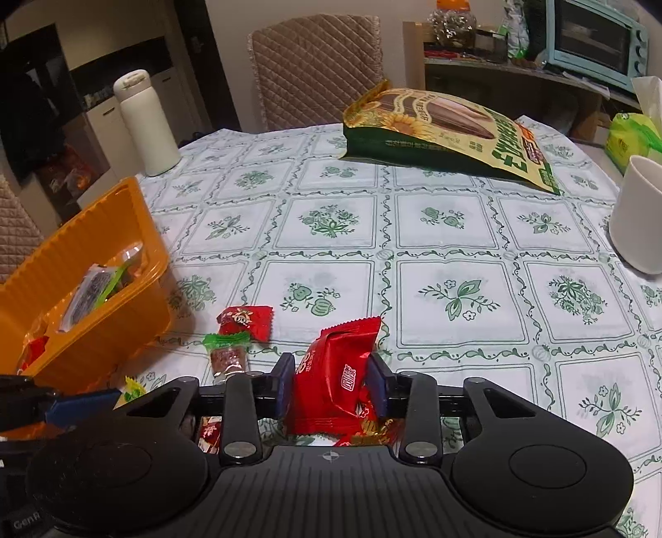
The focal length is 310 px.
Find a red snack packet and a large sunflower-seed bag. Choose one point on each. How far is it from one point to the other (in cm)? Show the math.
Red snack packet: pixel (335, 377), depth ≈ 12.9 cm
Large sunflower-seed bag: pixel (451, 139), depth ≈ 28.4 cm
Gap across the image ≈ 23.2 cm
Depth gap = 28.4 − 12.9 = 15.5 cm
Total distance = √(gap across the image² + depth gap²) = √(23.2² + 15.5²) = 27.9 cm
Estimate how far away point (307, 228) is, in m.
0.265
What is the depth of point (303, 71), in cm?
82.4
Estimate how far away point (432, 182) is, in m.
0.285
